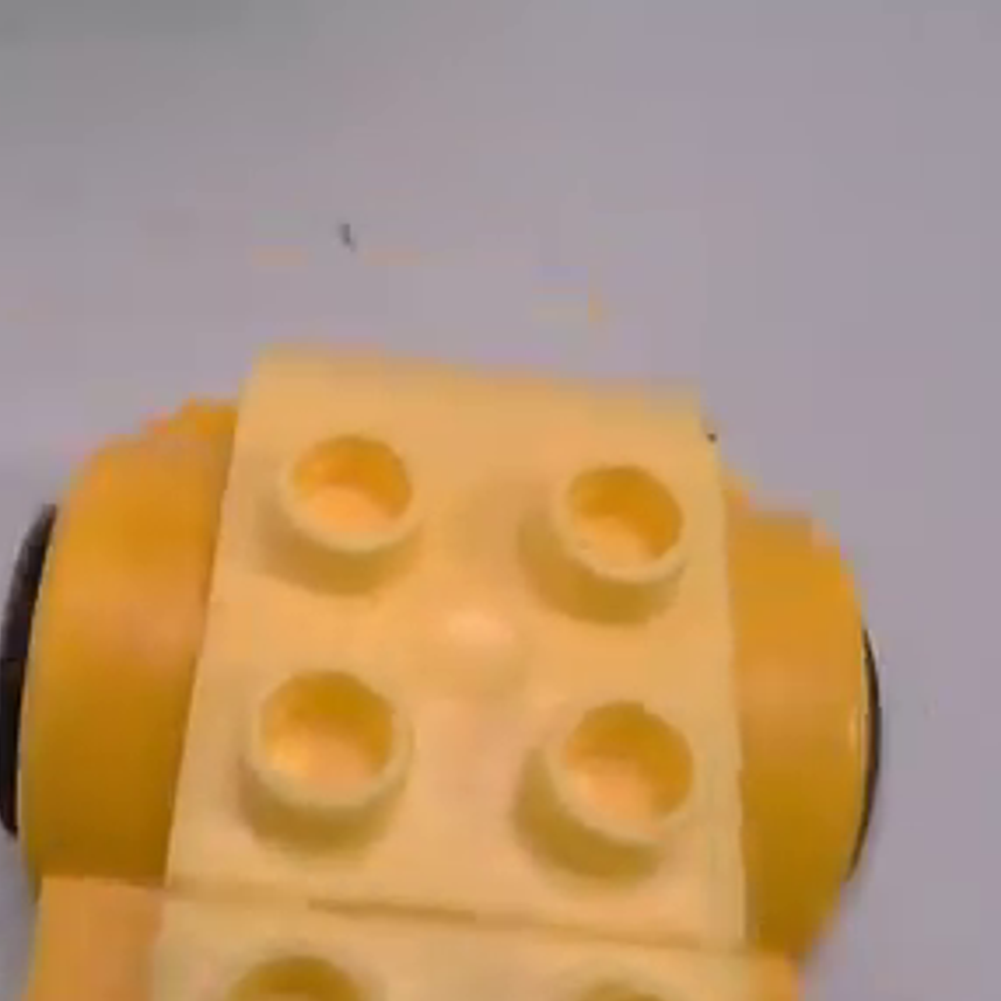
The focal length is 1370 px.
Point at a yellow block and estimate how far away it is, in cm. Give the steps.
Position in the image: (460, 698)
Edge pixels: (207, 616), (728, 675)
Size in pixels = √((728 − 207)² + (675 − 616)²) = 524 px
Actual size ≈ 3.1 cm
Depth = focal length × actual size / size in pixels = 1370 × 3.1 / 524 = 8.1 cm
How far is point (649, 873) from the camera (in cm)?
7.3
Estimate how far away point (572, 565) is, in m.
0.080
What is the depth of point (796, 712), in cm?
8.9
